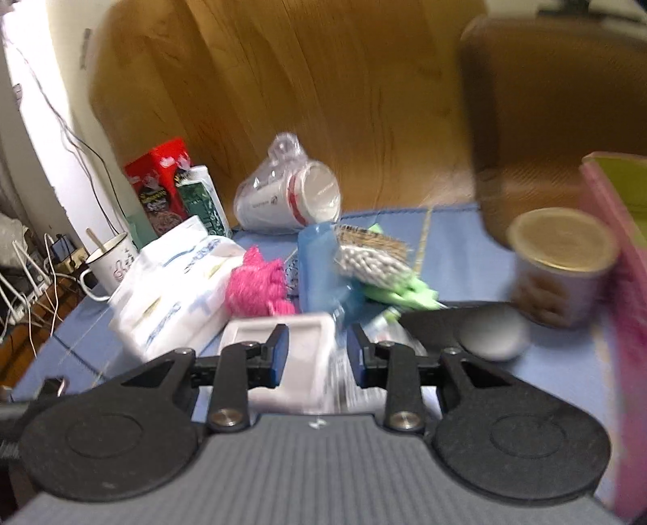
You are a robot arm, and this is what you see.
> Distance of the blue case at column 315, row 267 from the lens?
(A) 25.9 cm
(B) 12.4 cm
A
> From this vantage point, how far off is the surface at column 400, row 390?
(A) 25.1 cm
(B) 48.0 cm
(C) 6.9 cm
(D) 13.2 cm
C
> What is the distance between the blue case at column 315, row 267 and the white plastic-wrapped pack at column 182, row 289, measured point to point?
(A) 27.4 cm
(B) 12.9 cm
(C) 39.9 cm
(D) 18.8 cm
B
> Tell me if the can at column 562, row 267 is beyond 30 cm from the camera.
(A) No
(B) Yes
A
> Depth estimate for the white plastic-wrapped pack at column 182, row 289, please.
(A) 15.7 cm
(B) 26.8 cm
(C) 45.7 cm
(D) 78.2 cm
B
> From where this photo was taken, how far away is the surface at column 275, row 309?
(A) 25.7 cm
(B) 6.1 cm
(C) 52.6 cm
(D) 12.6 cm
A
